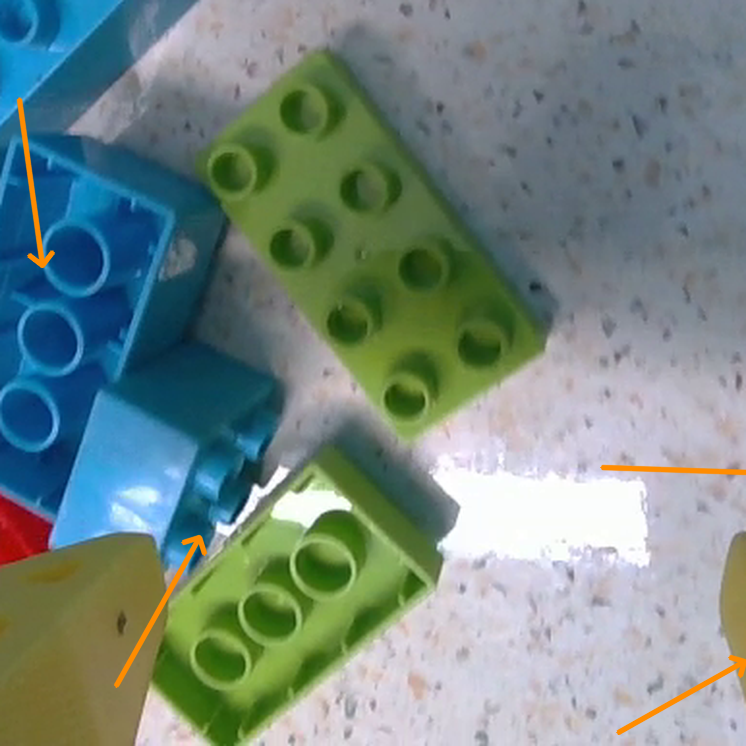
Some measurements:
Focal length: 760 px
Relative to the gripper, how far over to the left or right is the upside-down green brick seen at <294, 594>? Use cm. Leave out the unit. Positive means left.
2.7

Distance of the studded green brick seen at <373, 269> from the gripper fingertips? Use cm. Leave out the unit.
5.4

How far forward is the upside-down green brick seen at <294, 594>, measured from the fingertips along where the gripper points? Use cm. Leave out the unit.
3.4

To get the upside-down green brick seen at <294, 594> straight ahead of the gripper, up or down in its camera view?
down

